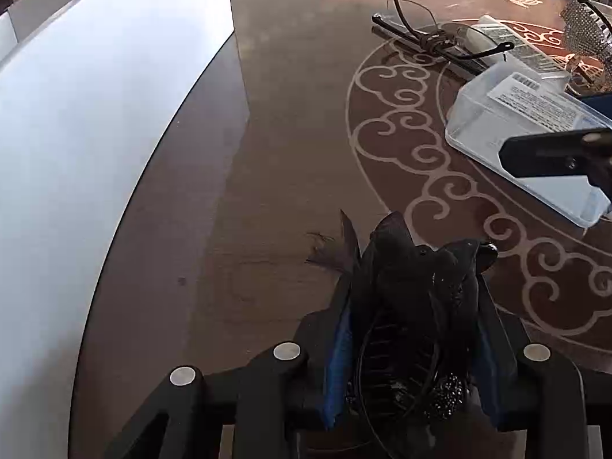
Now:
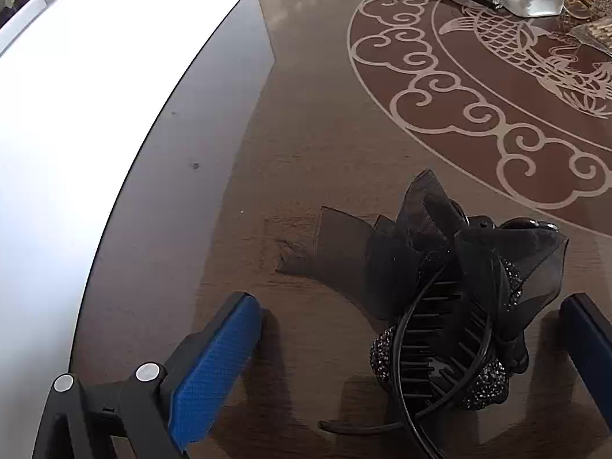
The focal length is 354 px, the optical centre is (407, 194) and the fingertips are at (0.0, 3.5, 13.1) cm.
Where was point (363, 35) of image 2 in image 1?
[363, 117]
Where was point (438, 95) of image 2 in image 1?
[455, 205]
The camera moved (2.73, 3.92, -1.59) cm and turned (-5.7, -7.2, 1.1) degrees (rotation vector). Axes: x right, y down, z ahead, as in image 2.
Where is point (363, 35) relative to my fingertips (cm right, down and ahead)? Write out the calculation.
In image 1: (363, 117)
Lens distortion: too large to triangulate
Depth ≈ 21.3 cm
Right of the camera ≈ -2.9 cm
Down from the camera ≈ -10.4 cm
Offset = (right, down, depth) - fingertips = (-2.9, -10.4, 21.3) - (0.0, 3.5, 13.1) = (-2.9, -13.9, 8.2) cm
Between the fingers? no
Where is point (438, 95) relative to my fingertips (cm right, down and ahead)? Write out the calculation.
In image 1: (455, 205)
Lens distortion: small
Corrected for the turn = (455, 205) rotated by (5.7, 7.2, -1.1) degrees = (501, 168)
Shift in y = 168 - 95 = 73 px
Pixels from centre = 168 - 194 = -26 px
Depth = (focal length · move down - pixels from centre · move ahead) / shift = (354 · 3.92 - (-26) · (-1.59)) / 73 = (1387.68 - 41.34) / 73 = 1346.34 / 73 = 18.4 cm
Right of the camera = (x - centre x) · depth / focal length = (438 - 407) · 18.4 / 354 = 1.6 cm
Down from the camera = (y - centre y) · depth / focal length = (95 - 194) · 18.4 / 354 = -5.1 cm
Offset = (right, down, depth) - fingertips = (1.6, -5.1, 18.4) - (0.0, 3.5, 13.1) = (1.6, -8.6, 5.3) cm
Between the fingers? no
